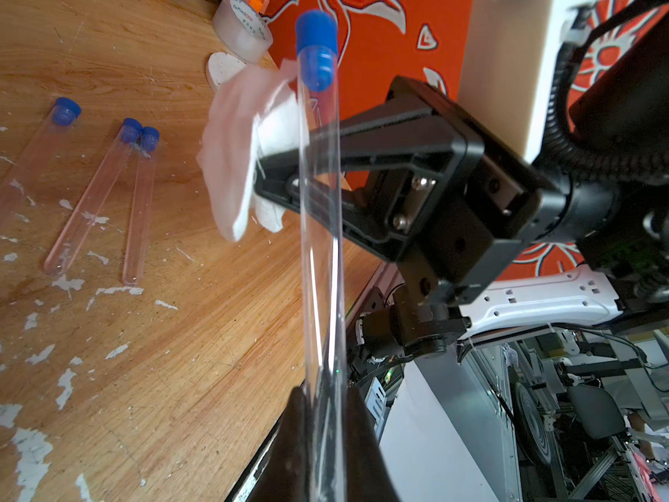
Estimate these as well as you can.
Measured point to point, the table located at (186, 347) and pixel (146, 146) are 19.6 centimetres apart.
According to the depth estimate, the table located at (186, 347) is 24.7 centimetres from the camera.
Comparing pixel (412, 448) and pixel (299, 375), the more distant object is pixel (412, 448).
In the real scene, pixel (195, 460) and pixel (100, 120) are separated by 29.9 centimetres, point to point.
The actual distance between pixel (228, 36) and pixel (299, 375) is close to 51.0 centimetres.
